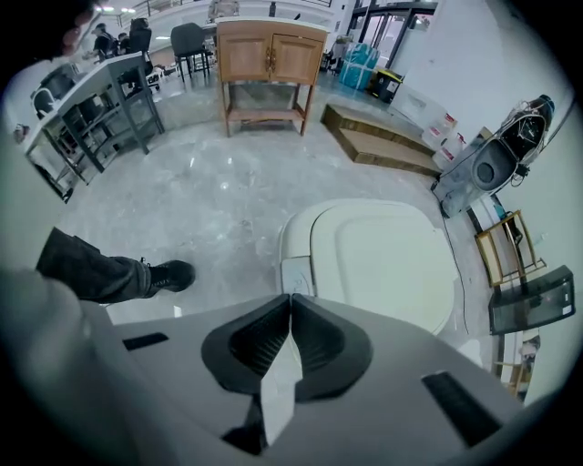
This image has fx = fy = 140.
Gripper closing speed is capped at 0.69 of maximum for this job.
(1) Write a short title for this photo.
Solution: Gripper's wide view of a cluttered workspace
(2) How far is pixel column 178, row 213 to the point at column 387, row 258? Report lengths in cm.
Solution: 78.8 cm.
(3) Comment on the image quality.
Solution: The image is bright but a little soft, with strong fisheye distortion and dark corners.
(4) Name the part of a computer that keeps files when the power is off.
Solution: The storage drive
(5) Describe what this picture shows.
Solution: A fisheye view from above a gripper shows a room with a shiny grey floor, a pale rounded container-like object, a wooden cabinet, wooden steps, a desk, and a person's leg in dark trousers and a black shoe.
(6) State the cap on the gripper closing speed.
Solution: 0.69 of maximum
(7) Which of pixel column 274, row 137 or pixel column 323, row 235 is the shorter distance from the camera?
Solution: Pixel column 323, row 235.
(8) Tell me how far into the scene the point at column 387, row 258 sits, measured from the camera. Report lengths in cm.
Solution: 13.0 cm.
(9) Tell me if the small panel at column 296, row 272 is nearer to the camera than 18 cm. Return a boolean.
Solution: True
